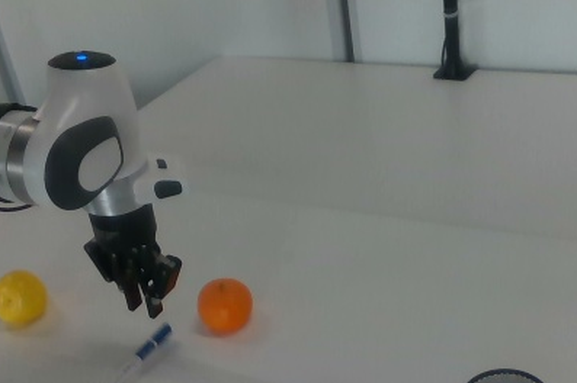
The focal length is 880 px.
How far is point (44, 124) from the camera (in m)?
0.891
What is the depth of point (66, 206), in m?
0.913
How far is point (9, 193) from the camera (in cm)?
91.3
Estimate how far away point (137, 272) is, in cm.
109.2
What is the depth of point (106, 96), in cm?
93.5
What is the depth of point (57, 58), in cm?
94.0
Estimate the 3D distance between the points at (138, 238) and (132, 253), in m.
0.036
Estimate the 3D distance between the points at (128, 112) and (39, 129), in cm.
11.2
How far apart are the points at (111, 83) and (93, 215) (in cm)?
17.7
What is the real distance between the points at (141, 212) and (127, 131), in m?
0.111
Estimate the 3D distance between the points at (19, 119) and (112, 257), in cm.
24.4
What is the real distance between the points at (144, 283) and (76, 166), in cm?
25.1
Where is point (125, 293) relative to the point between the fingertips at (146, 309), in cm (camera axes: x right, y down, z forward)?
-2.2, -2.2, -1.9
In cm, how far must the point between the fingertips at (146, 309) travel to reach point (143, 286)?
5.9
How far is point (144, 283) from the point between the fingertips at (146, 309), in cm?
7.0
